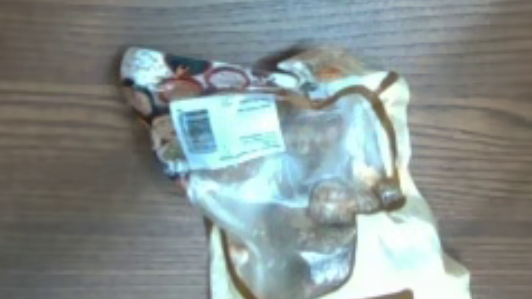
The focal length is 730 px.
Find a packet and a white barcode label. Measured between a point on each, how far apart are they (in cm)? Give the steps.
Packet: at (280, 137), depth ≈ 35.1 cm
White barcode label: at (229, 126), depth ≈ 34.7 cm
Difference across the image ≈ 2.5 cm
Depth difference = 35.1 − 34.7 = 0.4 cm
Straight-line distance = √(difference across the image² + depth difference²) = √(2.5² + 0.4²) = 2.5 cm
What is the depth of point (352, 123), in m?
0.375
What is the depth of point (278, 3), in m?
0.390
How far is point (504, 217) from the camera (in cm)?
43.4
